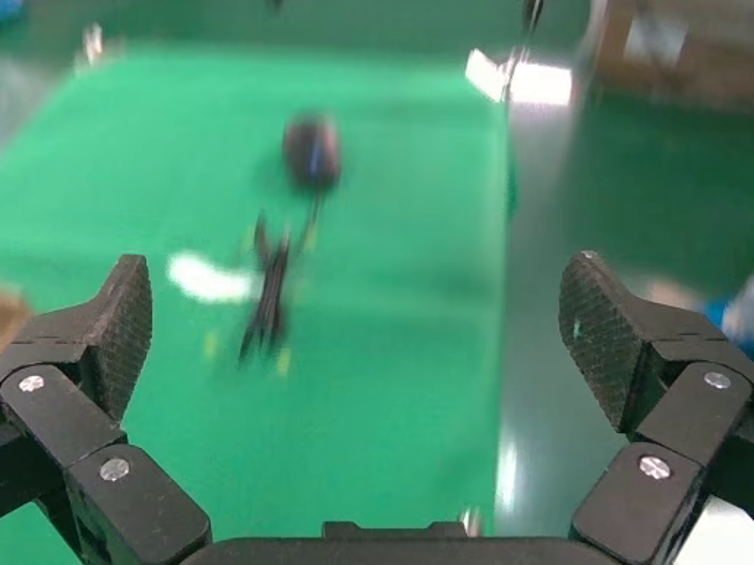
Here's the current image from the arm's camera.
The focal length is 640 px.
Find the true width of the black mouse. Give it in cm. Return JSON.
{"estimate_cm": 5.8}
